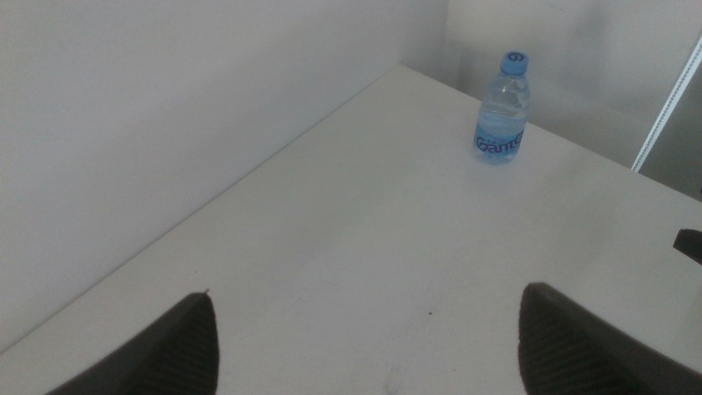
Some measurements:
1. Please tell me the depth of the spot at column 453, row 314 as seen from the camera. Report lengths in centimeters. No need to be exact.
Around 58 centimeters.
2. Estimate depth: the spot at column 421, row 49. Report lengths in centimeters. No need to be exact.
Around 95 centimeters.
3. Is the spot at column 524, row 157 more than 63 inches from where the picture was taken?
No.
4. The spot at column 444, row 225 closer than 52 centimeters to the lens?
No.
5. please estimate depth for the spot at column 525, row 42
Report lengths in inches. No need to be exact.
Around 35 inches.
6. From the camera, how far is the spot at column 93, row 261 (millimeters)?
Around 604 millimeters.
